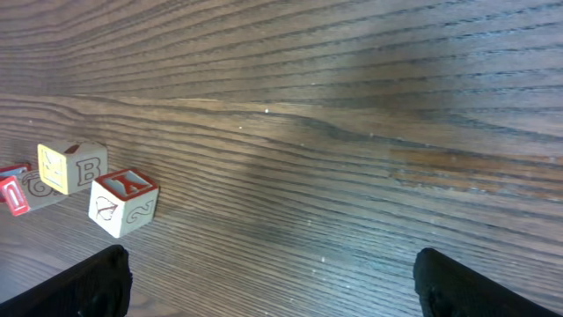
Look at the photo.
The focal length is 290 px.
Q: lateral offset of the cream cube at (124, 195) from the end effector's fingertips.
3.8 in left

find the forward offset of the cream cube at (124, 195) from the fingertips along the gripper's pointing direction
about 3.1 in

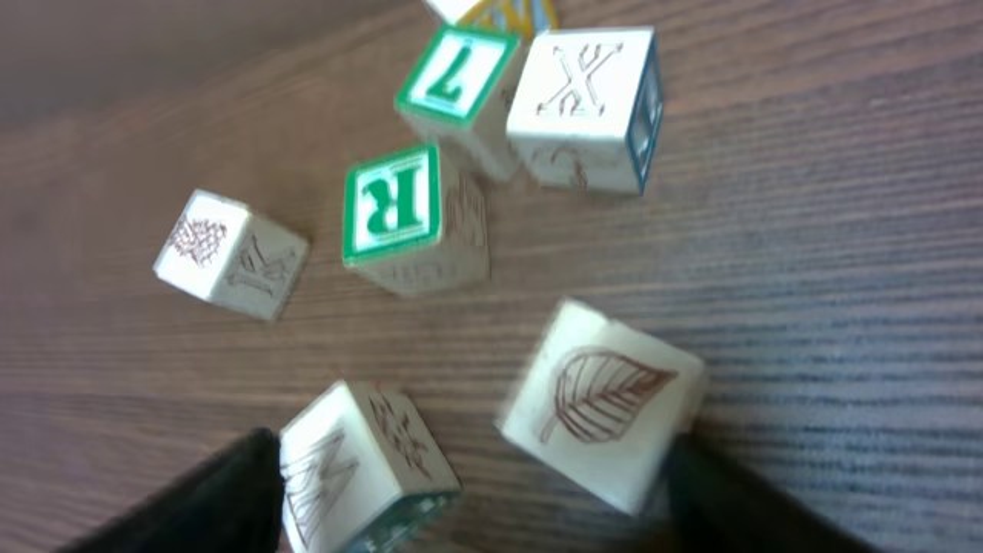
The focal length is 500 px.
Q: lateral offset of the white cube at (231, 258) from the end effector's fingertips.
3.1 in left

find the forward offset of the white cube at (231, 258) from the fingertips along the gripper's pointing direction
about 2.6 in

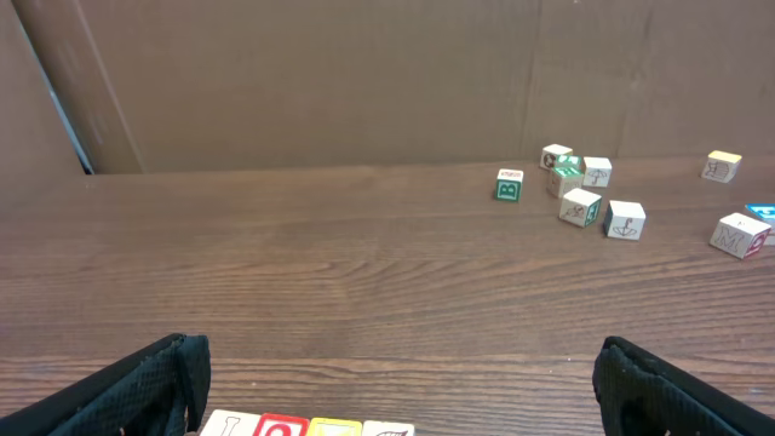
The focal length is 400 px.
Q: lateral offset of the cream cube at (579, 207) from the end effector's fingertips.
8.1 in right

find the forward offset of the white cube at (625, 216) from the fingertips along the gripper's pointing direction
about 11.3 in

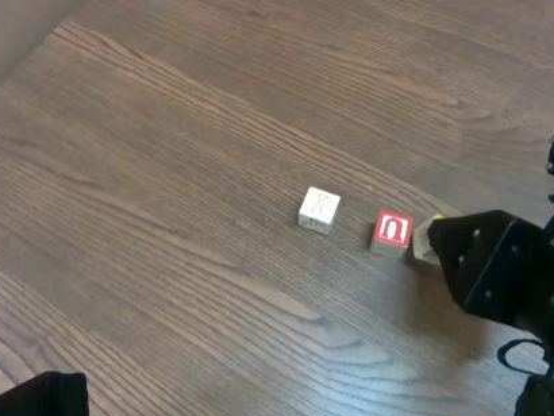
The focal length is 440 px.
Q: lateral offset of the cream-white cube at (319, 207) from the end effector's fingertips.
1.2 in right

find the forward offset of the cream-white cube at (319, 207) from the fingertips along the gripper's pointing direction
about 11.9 in

